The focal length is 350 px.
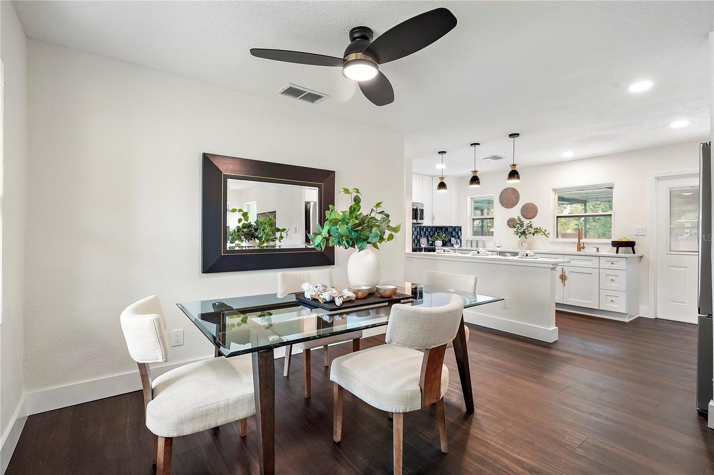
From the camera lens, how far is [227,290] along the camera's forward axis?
2965mm

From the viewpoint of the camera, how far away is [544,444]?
189cm

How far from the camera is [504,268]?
418 centimetres

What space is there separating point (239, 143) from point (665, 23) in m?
3.04

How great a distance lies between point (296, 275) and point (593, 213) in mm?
5214

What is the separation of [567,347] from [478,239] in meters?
3.82

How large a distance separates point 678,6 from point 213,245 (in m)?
3.37

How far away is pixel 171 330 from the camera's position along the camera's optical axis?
2717 mm

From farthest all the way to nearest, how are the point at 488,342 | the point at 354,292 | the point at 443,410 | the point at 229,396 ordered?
the point at 488,342
the point at 354,292
the point at 443,410
the point at 229,396

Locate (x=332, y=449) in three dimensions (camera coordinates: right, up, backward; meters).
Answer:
(-0.13, -1.14, -1.85)

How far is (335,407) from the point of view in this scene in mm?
1897

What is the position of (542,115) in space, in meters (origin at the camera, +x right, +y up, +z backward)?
(1.92, 1.27, -3.60)

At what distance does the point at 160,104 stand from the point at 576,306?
5.87 m

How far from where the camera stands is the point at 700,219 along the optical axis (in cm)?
229

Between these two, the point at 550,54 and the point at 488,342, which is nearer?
the point at 550,54

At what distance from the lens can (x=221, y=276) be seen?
9.61 feet

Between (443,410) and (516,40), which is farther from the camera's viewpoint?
(516,40)

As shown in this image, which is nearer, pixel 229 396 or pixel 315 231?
pixel 229 396

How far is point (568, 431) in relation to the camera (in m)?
2.02

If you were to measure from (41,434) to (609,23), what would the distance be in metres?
4.07

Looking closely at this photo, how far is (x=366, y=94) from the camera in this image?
2350mm

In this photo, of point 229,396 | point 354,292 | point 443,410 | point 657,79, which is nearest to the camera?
point 229,396

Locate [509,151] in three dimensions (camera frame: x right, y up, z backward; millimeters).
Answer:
(2269, 1282, -5145)
